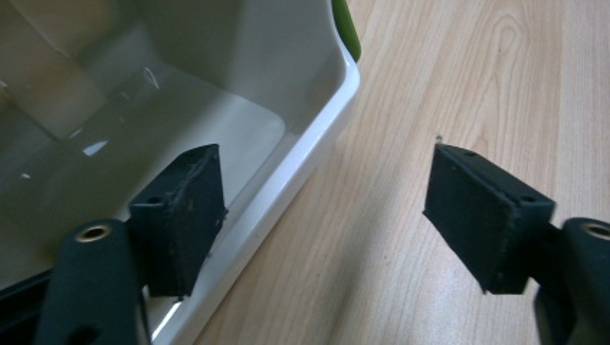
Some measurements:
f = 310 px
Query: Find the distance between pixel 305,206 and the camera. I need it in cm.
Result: 16.5
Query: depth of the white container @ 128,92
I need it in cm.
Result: 20.6
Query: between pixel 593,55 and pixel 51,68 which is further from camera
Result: pixel 593,55
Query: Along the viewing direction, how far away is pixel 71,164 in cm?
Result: 18.1
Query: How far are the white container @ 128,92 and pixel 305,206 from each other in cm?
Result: 14.3
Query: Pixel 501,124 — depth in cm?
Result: 18.6
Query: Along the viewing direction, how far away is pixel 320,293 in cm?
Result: 14.4
